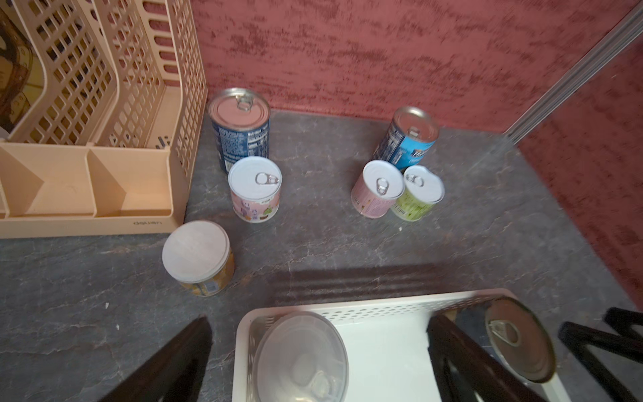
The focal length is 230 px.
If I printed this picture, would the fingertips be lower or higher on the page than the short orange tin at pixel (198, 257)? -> lower
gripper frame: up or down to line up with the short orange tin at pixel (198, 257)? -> down
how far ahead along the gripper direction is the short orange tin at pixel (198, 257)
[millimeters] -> 128
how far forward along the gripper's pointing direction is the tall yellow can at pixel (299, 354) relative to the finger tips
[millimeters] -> 32
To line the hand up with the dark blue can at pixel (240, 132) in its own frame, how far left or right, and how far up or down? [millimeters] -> 105 left, 26 up
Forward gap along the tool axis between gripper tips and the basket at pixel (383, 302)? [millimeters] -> 117
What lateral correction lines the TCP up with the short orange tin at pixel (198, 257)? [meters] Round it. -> 0.13 left
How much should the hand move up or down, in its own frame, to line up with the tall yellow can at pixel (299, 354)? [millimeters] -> 73 down
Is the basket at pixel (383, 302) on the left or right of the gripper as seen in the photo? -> right
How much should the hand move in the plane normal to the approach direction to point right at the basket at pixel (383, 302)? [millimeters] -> 73 right, 126 down
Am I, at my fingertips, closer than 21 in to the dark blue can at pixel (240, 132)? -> yes
